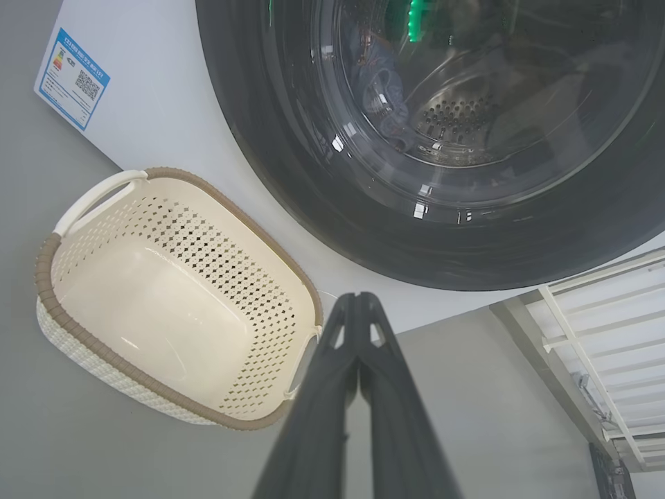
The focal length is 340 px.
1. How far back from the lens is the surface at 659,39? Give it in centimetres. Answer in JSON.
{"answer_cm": 21.3}
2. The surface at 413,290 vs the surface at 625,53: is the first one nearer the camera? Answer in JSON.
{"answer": false}
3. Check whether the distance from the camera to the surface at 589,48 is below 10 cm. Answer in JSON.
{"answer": false}
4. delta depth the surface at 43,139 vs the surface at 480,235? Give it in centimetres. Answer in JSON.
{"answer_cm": 8.9}
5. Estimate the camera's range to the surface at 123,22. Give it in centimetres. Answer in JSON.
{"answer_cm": 33.4}
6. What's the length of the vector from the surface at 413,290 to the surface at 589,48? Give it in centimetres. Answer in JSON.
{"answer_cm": 32.8}
